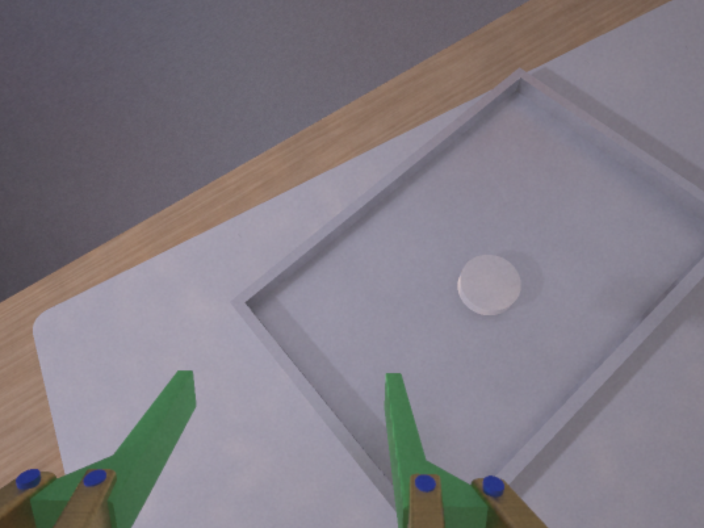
[request] So how much further back is the point at (202, 45) than the cap seen at (489, 284), then?
A: 72 centimeters
B: 106 centimeters
[reply] B
[request] So how much further back is the point at (527, 12) than the point at (460, 255), then?
A: 8 centimeters
B: 5 centimeters
C: 12 centimeters
D: 3 centimeters
[reply] A
[request] So how much further back is the point at (533, 8) than the point at (138, 331), then?
A: 8 centimeters
B: 4 centimeters
C: 2 centimeters
[reply] A
